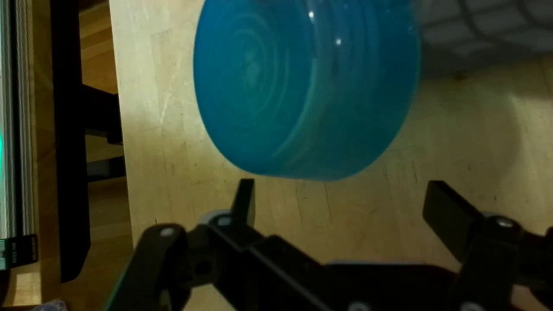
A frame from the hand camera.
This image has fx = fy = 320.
Estimate how far from the lens point (169,132) is. I need it in cm.
I'd estimate 28.8 cm.
Along the viewing direction, how far away is point (128,157) (cm)?
Depth: 29.8 cm.
Say which is more distant from the camera: point (459,116) or point (236,176).
Point (236,176), by depth.
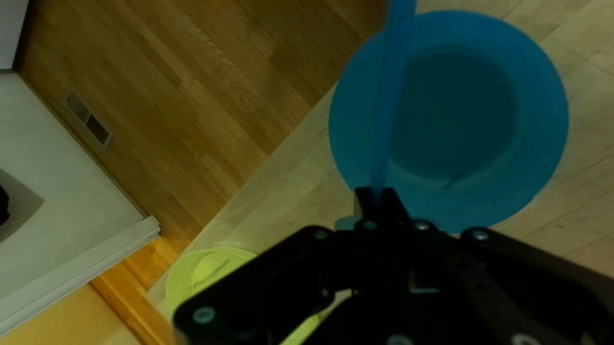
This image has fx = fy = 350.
Estimate how far from the lens point (557,184) is. I need it in cm.
I'd estimate 21.1 cm.
Along the viewing direction, how far away is point (67,80) (cm)?
Depth: 172.0 cm.
Say which is more distant from the camera: point (1,137) or point (555,261).
Point (1,137), by depth.
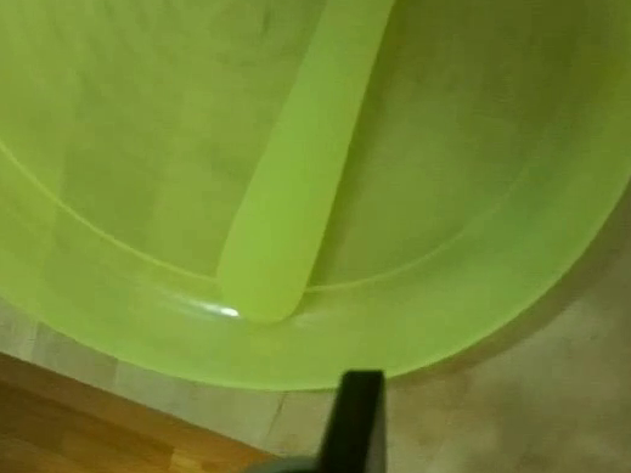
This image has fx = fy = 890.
Estimate how far from the lens point (373,366) is. I need it in cm.
I'd estimate 21.7 cm.
Along the viewing direction, how far away is point (169,207) (cm)?
Depth: 23.1 cm.
Say which is more distant from the camera: point (101,258) or point (434,23).
Point (101,258), by depth.
